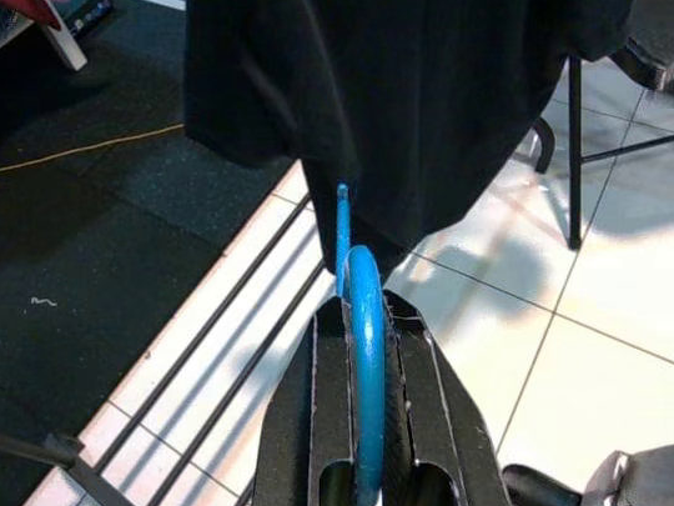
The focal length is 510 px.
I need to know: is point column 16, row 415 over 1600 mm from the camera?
No.
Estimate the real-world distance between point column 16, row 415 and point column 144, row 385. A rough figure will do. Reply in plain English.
The distance is about 236 mm.
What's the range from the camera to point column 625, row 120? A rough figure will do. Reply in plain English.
I'd estimate 1149 mm.
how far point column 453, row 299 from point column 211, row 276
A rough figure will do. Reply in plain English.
Best guess: 487 mm.
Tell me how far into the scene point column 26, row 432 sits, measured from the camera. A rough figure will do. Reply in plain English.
Somewhere near 886 mm.
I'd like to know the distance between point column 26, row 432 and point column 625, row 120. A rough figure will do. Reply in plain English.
About 1381 mm, straight-line.
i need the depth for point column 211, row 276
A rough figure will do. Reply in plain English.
Its depth is about 1042 mm.
